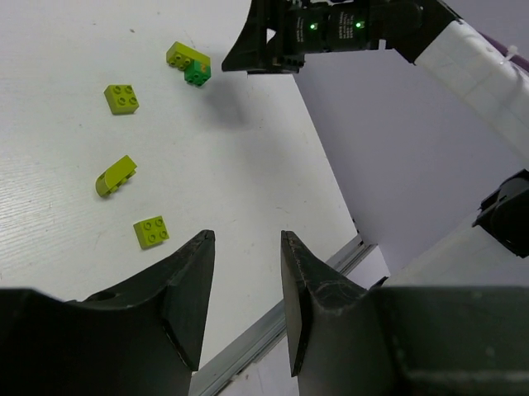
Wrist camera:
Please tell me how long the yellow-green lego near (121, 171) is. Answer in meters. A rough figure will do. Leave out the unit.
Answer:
0.05
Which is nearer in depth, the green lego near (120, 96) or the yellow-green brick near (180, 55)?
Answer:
green lego
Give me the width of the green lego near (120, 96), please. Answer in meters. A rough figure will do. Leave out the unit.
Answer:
0.04
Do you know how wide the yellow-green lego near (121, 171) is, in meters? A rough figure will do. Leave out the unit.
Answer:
0.02
